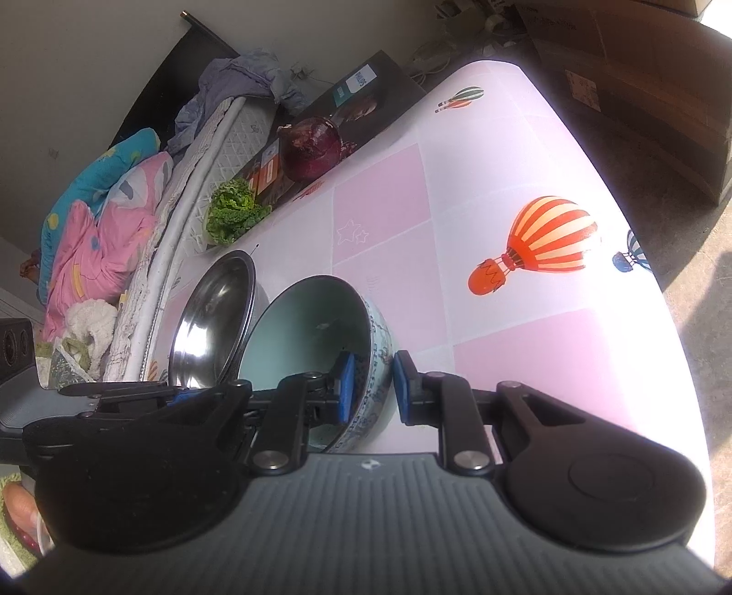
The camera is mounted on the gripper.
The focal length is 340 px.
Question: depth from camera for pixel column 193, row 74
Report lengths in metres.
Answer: 1.350 metres

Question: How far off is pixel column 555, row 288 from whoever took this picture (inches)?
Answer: 6.6 inches

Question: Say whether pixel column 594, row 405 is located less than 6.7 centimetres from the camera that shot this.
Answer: no

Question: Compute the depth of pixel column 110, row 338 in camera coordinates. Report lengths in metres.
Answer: 0.632 metres

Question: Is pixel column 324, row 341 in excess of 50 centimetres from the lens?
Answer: no

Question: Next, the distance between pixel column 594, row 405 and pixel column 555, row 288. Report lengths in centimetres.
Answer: 6.8 centimetres

